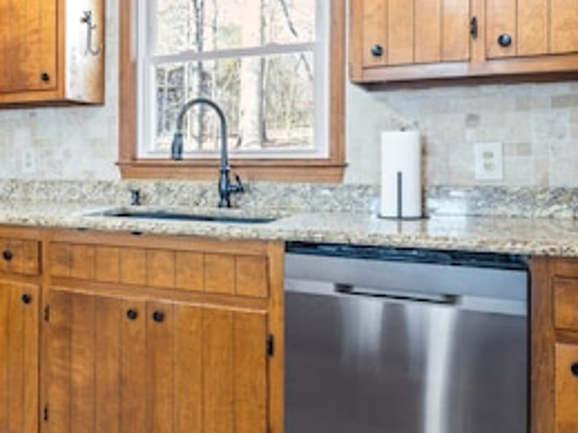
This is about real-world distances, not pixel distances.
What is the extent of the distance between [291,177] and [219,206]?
32 centimetres

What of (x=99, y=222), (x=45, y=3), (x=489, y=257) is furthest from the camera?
(x=45, y=3)

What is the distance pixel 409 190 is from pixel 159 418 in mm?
1159

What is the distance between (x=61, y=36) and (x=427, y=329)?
1893mm

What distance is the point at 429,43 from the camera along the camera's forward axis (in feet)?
6.93

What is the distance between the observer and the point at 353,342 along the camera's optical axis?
1911 mm

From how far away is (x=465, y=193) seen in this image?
2382mm

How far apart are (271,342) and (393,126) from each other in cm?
97

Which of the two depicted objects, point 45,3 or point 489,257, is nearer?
point 489,257

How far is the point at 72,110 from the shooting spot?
2.93m

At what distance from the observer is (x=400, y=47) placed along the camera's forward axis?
7.02 ft

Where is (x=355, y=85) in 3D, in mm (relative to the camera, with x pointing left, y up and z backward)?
(-247, 517, -2501)

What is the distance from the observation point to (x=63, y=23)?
257 centimetres

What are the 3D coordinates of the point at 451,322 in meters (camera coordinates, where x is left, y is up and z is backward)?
(-0.42, -0.28, -1.81)

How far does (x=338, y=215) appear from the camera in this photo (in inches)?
95.4

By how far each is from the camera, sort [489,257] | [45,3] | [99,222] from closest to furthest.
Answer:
[489,257] < [99,222] < [45,3]

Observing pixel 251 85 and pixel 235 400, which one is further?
pixel 251 85

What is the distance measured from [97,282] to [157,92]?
1042mm

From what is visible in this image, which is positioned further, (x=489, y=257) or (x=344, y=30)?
(x=344, y=30)

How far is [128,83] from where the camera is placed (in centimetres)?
280

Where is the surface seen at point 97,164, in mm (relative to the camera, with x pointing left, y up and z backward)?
(926, 252, -2899)

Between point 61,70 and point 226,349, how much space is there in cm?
142

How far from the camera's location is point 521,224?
83.6 inches
